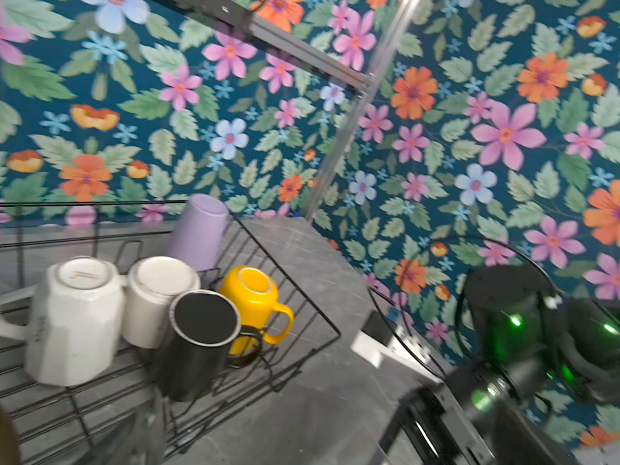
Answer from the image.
How far are the fingers' ends from the yellow mug at <251, 289>? Use cm. Format: JSON
Answer: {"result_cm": 36.7}
What's the horizontal offset of the close black mug at <201, 330> from the tool tip in this view? Use cm. Format: JSON Use signs: + is right.
Answer: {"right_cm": -13.6}
What is the Euclidean distance from the gripper fingertips to the white mug at <72, 330>? Use cm. Format: JSON
Answer: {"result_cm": 33.5}
Please report the distance between the lens and the dish rack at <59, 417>. Use cm. Format: JSON
Answer: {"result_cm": 34.8}
What lateral offset do the fingertips have to make up to be aligned with the dish rack? Use cm. Format: JSON Count right as positive.
Answer: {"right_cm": -28.0}
how far ahead of the gripper tips is the close black mug at <201, 330> along its axis
Use cm. Format: JSON
Answer: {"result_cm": 22.1}
